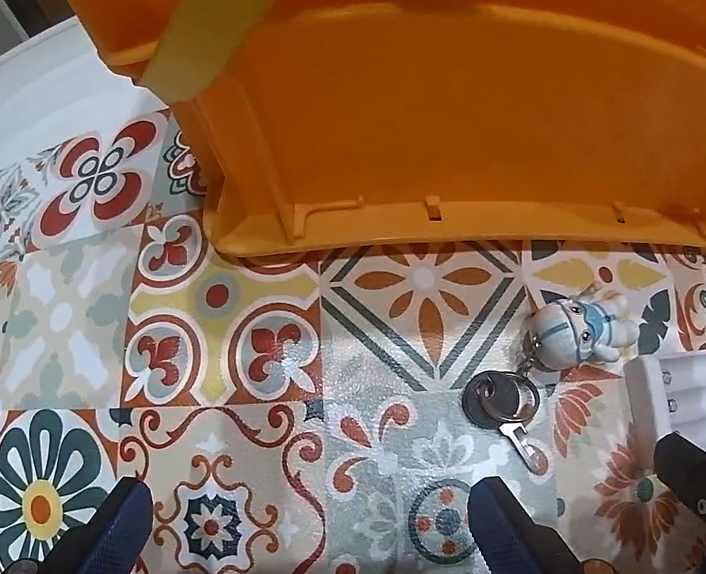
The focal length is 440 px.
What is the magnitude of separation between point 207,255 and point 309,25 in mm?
132

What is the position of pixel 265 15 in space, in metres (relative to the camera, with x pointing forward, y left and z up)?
(0.086, 0.018, 0.065)

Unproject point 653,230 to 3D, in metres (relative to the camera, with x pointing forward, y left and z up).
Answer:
(0.178, -0.149, 0.035)

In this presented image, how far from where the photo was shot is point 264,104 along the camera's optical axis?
0.12 m

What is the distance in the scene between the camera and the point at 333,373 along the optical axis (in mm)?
170

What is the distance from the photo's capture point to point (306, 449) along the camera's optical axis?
0.16 meters

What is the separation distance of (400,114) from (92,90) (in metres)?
0.30

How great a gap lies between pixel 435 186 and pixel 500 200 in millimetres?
33

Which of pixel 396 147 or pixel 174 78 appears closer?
pixel 174 78

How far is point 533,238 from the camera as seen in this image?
18.0 centimetres

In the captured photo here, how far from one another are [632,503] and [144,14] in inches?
9.20

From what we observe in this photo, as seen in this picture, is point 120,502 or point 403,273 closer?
point 120,502

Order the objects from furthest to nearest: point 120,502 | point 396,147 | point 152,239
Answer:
point 152,239 → point 396,147 → point 120,502

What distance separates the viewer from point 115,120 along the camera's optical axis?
262 mm

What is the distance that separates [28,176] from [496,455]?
34.5cm

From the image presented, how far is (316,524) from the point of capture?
0.14m

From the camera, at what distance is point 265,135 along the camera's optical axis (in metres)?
0.14

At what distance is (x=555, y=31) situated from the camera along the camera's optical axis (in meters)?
0.09

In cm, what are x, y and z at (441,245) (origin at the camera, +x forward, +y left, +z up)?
(19.5, -4.0, 2.0)

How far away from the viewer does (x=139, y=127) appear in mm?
253

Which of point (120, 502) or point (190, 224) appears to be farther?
point (190, 224)

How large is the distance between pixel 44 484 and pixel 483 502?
19.1 centimetres

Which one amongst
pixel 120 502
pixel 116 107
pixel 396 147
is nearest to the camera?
pixel 120 502
